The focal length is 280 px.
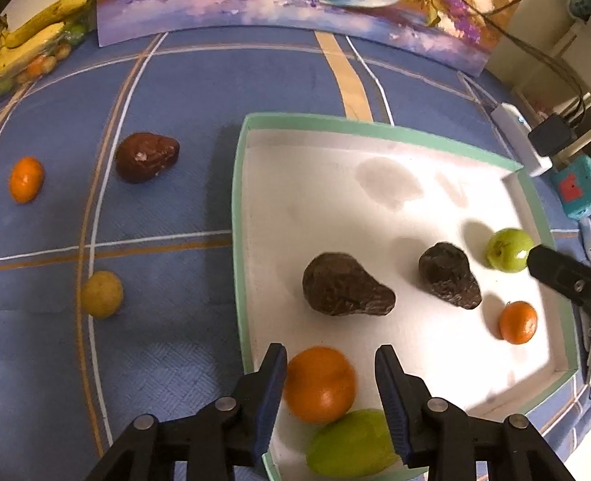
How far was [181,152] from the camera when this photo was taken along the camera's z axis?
0.605 ft

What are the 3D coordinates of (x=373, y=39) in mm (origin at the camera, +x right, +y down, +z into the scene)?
(98, -289, 311)

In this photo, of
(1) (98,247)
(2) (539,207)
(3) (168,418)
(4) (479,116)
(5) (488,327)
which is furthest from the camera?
(4) (479,116)

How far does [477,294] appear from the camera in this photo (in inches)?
6.24

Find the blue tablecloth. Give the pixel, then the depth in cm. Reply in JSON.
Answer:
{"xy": [164, 93], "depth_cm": 20.5}

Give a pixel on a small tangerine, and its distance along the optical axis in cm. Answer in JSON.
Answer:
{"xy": [518, 315], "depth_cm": 15.4}

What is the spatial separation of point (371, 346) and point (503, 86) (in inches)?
24.50

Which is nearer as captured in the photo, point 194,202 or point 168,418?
point 168,418

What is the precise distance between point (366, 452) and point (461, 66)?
52.2 cm

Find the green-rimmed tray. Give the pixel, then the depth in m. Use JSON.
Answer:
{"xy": [238, 211], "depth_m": 0.146}

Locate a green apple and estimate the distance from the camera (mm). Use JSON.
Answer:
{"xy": [510, 250], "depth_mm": 169}

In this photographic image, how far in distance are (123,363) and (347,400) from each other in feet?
0.409

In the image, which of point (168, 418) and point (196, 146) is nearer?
point (168, 418)

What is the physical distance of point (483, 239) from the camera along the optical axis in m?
0.206

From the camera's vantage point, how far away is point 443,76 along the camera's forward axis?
32.3cm

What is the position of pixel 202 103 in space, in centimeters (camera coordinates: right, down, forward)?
(-7.9, -11.5, 20.5)

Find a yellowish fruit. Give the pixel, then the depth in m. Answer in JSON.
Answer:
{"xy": [101, 294], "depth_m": 0.122}

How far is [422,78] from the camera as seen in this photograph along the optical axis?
0.296 meters

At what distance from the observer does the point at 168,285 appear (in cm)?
14.9

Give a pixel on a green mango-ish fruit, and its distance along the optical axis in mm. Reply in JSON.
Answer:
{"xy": [351, 443], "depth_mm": 103}

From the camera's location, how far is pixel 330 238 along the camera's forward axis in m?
0.177

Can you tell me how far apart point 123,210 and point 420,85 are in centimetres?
33.9

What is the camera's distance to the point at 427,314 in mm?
168
